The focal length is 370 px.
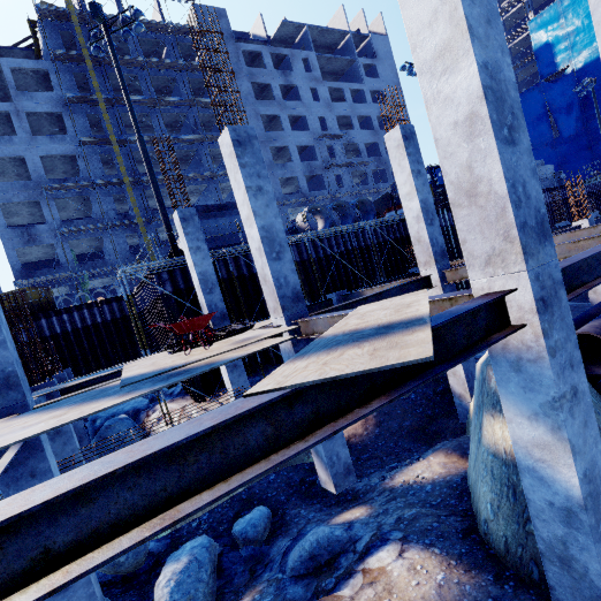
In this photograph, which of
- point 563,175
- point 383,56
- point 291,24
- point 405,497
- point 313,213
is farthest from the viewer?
point 383,56

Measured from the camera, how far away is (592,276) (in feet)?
15.0

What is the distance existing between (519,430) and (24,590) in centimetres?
417

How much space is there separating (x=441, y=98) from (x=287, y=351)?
5.55 meters

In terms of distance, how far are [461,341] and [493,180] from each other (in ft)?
5.08

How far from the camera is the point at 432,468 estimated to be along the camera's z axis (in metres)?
8.37

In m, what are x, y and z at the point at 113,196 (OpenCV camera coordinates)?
(-19.40, -10.75, 39.67)

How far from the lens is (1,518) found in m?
1.49

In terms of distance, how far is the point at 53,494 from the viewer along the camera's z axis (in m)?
1.60

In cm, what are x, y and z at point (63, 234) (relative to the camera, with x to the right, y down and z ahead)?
(-2156, -596, 3484)

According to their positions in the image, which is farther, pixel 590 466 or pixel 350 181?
pixel 350 181

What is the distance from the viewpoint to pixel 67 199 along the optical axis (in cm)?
3400

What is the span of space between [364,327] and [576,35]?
65084mm

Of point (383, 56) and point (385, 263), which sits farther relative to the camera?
point (383, 56)

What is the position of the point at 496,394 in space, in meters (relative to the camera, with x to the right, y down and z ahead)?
(3.29, 1.57, 5.97)

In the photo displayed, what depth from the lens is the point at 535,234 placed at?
11.5 ft

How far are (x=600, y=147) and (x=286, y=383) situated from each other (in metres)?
63.3

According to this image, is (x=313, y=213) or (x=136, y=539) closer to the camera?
(x=136, y=539)

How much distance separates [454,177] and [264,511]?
26.1ft

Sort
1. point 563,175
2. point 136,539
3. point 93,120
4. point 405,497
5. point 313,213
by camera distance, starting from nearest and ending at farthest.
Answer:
1. point 136,539
2. point 405,497
3. point 313,213
4. point 563,175
5. point 93,120

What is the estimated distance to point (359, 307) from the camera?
19.7 ft

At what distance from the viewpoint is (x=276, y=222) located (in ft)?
25.8

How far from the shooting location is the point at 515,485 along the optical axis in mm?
5251
